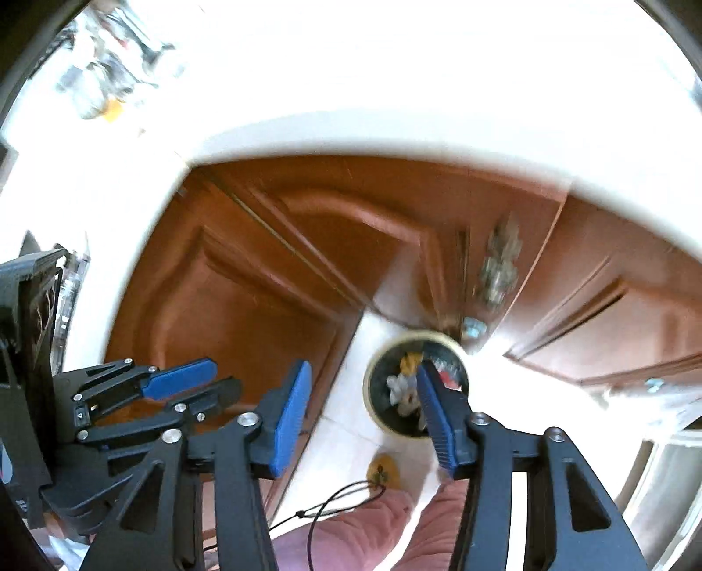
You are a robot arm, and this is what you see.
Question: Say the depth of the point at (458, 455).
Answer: 6 cm.

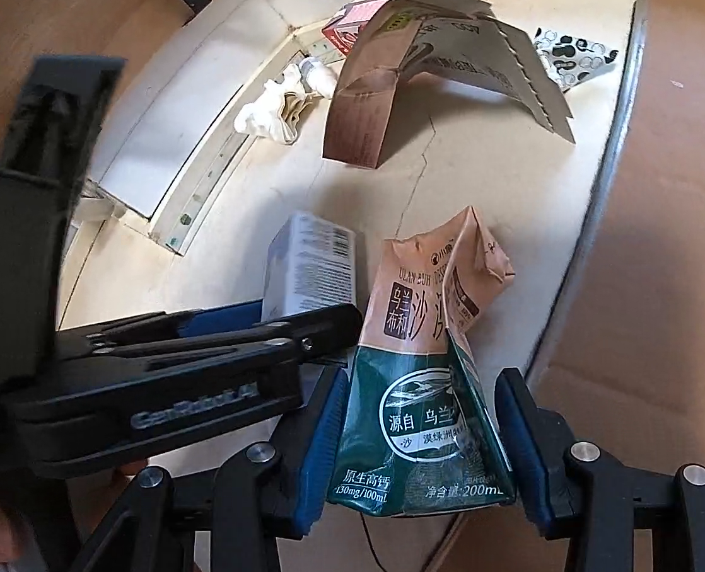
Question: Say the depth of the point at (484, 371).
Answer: 14 cm.

